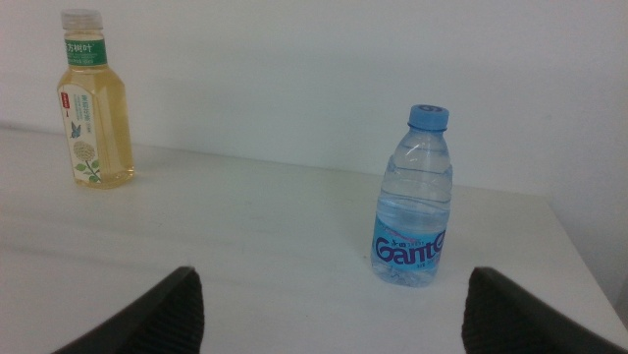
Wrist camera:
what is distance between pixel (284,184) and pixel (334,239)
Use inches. The distance of pixel (284,184) from pixel (334,239) is about 5.9 in.
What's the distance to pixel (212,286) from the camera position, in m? The camera sees pixel (212,286) at a depth of 0.398 m.
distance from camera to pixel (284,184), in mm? The camera is separated from pixel (284,184) by 609 mm.
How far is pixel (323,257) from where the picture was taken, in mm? Measured from the camera, pixel (323,257) is 453 mm away.
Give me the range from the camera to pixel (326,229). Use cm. The depth of pixel (326,229) is 50.5 cm.
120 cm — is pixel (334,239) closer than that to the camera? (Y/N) Y
